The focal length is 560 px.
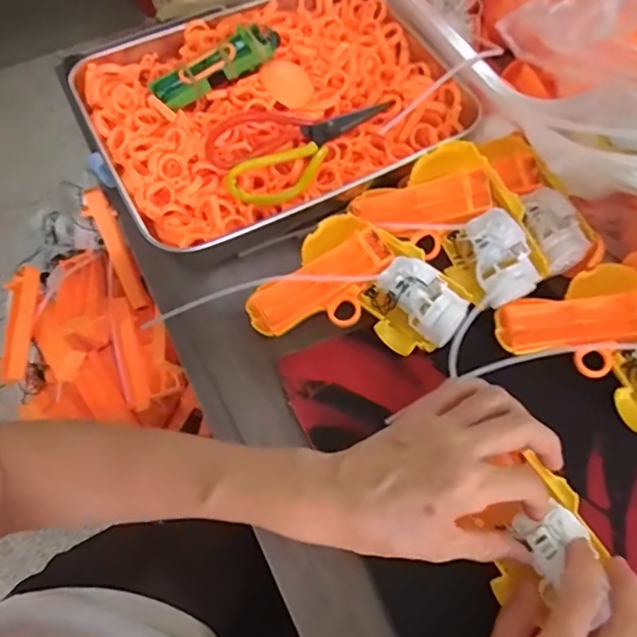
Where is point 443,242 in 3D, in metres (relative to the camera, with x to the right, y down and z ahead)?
(0.099, -0.060, 0.440)

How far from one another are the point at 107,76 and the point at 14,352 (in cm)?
26.6

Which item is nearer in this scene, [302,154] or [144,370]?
[302,154]

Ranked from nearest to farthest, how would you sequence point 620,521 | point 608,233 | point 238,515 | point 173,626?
1. point 238,515
2. point 620,521
3. point 173,626
4. point 608,233

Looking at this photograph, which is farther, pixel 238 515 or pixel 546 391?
pixel 546 391

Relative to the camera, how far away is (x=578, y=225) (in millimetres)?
442

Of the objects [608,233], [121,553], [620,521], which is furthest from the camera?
[121,553]

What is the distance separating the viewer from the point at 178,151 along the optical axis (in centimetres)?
47.5

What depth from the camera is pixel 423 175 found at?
452 mm

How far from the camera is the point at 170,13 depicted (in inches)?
26.05

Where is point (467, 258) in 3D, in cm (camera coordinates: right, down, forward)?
(11.7, -4.7, 43.7)

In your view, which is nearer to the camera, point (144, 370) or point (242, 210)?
point (242, 210)

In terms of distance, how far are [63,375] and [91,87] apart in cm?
26.1

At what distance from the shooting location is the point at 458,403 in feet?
1.073

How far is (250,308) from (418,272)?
12.9 centimetres

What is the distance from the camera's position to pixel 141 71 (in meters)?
0.528

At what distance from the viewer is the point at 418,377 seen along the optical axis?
1.356ft

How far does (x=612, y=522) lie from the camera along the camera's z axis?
1.209 feet

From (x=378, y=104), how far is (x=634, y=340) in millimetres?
296

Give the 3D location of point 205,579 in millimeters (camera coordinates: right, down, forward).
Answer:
(-104, 240, 519)

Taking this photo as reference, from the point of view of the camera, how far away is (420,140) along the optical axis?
1.636 feet

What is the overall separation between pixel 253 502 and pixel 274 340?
0.145m

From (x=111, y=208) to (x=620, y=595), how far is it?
0.467 metres
